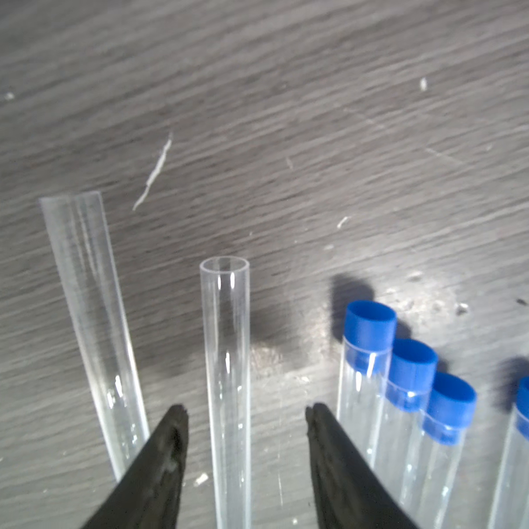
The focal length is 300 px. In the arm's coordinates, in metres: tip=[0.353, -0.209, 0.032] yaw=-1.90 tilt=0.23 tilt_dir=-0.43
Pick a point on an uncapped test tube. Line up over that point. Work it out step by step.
Uncapped test tube: at (227, 343)
Where the gripper would land: (237, 390)
Offset right in the image: about -0.004 m
Offset up in the image: about 0.019 m
Image right, in the arm's axes = (cos(yaw), sin(yaw)) = (cos(-1.90), sin(-1.90)) = (-0.323, -0.946)
Image up, in the arm's axes = (-sin(yaw), cos(yaw)) = (0.946, -0.323)
Move = offset right * image right + offset up * image up = -0.004 * (-0.323, -0.946) + 0.019 * (0.946, -0.323) = (0.019, -0.002) m
Target = tip + move = (0.353, -0.209) + (0.019, -0.002) = (0.372, -0.211) m
Length of the move = sqrt(0.019^2 + (-0.002)^2) = 0.019 m
Already lined up (within 0.02 m)? 0.019 < 0.02, so yes
